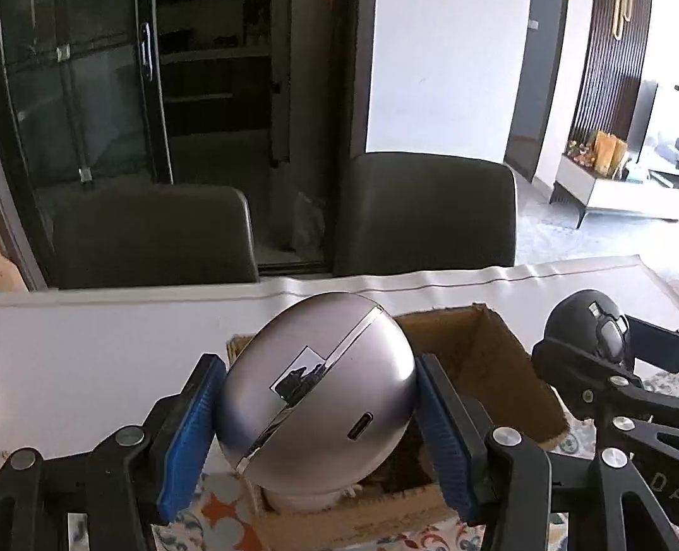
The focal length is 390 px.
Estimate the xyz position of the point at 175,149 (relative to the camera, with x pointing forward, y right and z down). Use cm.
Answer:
(280.5, -130.6, -101.2)

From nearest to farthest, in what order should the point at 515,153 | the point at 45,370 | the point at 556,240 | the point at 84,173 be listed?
the point at 45,370 < the point at 84,173 < the point at 556,240 < the point at 515,153

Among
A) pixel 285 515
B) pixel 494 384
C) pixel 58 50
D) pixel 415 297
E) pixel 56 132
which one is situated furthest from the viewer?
pixel 56 132

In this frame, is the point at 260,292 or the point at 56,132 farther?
the point at 56,132

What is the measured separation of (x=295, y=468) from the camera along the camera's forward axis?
0.294 ft

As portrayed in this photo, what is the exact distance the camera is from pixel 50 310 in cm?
48.7

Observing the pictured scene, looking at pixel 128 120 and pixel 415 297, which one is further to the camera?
pixel 128 120

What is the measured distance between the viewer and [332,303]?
0.109m

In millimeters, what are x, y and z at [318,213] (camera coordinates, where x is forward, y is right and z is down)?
(1729, -96, -280)

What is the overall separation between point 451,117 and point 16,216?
1.870m

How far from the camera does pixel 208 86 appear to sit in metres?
2.696

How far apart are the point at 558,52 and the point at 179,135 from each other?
3.084 m

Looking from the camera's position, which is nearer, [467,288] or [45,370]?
[45,370]

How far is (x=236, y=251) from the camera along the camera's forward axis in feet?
1.951

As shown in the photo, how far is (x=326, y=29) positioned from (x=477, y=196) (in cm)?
94.0

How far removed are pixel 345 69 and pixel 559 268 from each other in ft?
3.281

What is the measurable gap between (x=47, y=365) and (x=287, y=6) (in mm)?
1380

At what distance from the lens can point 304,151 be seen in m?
1.544

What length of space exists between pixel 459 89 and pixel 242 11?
7.151ft

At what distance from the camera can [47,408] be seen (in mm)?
362

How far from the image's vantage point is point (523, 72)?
302.9cm

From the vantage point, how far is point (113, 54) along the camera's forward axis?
1.030 m

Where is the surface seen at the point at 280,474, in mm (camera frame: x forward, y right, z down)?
(89, -15, 51)
